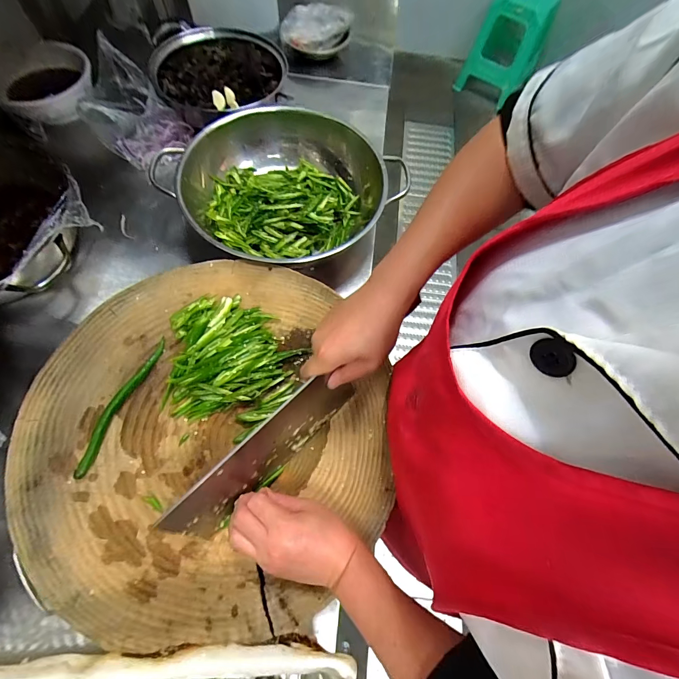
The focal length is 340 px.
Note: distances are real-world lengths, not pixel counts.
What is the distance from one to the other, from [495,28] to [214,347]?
2551mm

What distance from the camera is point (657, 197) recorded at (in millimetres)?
151

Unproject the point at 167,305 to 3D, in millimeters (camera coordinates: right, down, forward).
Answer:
(-244, -48, 477)

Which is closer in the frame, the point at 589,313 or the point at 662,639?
the point at 662,639

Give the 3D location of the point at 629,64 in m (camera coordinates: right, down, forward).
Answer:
(0.180, -0.170, 0.209)

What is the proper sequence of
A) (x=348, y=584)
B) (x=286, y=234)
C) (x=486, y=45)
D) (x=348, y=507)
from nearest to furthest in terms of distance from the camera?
(x=348, y=584), (x=348, y=507), (x=286, y=234), (x=486, y=45)

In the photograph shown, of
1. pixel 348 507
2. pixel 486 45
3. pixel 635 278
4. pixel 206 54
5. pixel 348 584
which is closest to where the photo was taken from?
pixel 635 278

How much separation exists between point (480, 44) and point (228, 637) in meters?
2.89

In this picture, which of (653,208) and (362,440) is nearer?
(653,208)

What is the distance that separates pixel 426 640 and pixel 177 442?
1.055 ft

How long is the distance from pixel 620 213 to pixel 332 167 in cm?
59.7

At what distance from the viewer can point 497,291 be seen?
20.2cm

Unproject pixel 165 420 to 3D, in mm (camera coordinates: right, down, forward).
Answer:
(-216, 100, 419)

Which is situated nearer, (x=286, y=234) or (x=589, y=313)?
(x=589, y=313)

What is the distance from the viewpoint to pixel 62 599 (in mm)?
340

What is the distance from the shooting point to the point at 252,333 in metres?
0.44

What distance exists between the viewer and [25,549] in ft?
1.16

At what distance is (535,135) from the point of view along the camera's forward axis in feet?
0.89

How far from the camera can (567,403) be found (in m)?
0.15

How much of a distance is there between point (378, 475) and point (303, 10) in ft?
3.51

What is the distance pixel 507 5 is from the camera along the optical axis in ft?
5.86

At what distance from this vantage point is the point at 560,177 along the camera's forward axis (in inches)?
10.56

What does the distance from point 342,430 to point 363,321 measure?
16.9cm
